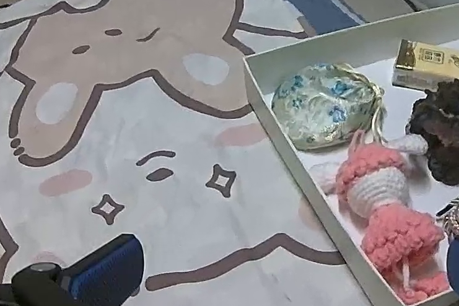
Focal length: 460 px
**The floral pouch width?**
approx. 9.3 centimeters

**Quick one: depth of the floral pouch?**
approx. 39.0 centimeters

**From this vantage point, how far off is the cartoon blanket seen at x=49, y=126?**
approx. 41.1 centimeters

